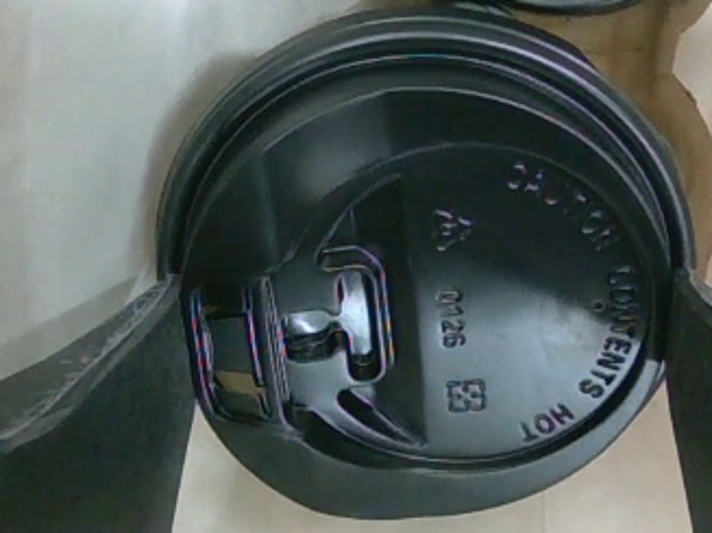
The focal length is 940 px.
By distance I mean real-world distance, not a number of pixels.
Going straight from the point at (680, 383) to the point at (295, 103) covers 2.7 inches.
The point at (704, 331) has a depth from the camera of 4.8 inches.
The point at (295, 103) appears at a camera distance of 5.3 inches.
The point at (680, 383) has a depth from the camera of 5.3 inches.
